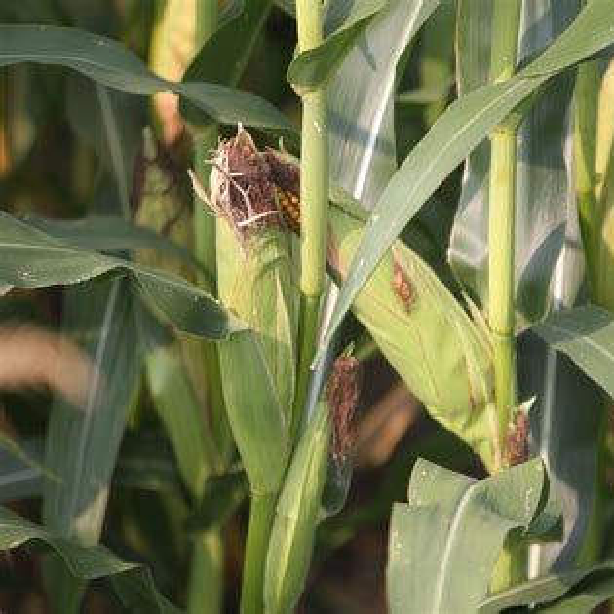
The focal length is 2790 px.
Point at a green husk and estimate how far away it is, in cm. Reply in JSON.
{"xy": [256, 310], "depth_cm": 196.8}
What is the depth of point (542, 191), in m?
2.131
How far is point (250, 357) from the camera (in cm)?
197.1
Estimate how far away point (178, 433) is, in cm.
227.7
